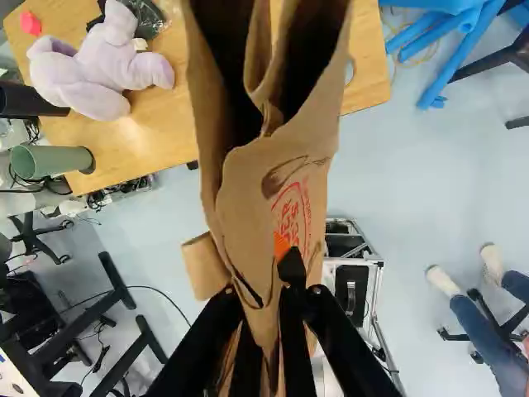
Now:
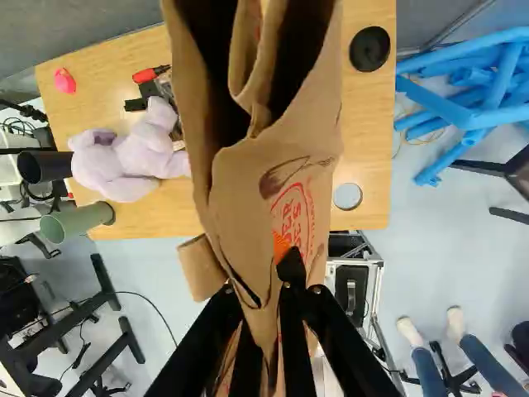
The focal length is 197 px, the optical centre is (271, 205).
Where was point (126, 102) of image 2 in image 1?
[88, 23]
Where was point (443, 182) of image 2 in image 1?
[449, 101]
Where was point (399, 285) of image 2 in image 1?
[422, 230]
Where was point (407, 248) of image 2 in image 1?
[423, 185]
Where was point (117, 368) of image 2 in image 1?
[143, 374]
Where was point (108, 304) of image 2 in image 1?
[122, 303]
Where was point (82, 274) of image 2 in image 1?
[93, 276]
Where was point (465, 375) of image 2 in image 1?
[514, 321]
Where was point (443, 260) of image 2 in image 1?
[466, 193]
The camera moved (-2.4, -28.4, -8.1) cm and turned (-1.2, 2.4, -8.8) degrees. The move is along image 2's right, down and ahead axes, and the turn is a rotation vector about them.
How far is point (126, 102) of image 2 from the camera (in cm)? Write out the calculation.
Match in image 1: (88, 23)
Lens distortion: too large to triangulate
Depth by eye ≈ 56.3 cm
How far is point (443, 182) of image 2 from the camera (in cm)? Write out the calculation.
Match in image 1: (449, 101)
Lens distortion: small
Without the rotation = (449, 101) rotated by (1.2, -2.4, 8.8) degrees = (450, 127)
Disparity in y = 127 - 182 = -55 px
Pixels from centre = 127 - 205 = -78 px
Depth = (focal length × move down - pixels from centre × move ahead) / disparity = (197 × (-28.4) - (-78) × (-8.1)) / (-55) = (-5594.8 - 631.8) / (-55) = -6226.6 / (-55) = 113.2 cm
